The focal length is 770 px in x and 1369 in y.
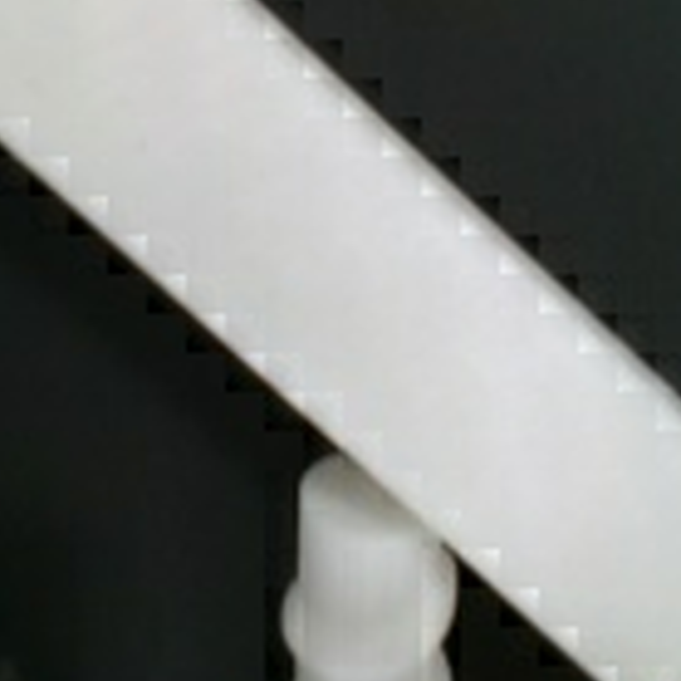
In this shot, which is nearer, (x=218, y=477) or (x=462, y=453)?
(x=462, y=453)

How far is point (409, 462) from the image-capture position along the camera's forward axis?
3.60 inches

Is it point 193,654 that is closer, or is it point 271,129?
point 271,129

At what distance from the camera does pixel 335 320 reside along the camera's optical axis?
89 millimetres

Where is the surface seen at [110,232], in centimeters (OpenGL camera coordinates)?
(-2.6, 0.7, -8.7)

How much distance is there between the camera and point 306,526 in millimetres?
103

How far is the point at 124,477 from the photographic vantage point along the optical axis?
0.122 m

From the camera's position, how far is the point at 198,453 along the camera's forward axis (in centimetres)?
12.2

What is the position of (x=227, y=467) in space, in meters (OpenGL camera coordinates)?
(-0.018, -0.011, -0.122)

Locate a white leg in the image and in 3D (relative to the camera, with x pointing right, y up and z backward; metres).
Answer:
[355,663], at (0.002, -0.024, -0.101)

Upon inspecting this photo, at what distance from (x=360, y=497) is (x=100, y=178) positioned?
0.040 m

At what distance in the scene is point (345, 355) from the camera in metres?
0.090

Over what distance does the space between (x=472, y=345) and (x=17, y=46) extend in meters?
0.054

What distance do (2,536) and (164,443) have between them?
28 millimetres

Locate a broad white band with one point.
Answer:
(394, 247)

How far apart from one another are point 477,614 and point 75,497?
6.6 cm

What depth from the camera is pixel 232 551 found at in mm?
124

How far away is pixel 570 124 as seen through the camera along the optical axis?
4.58 inches
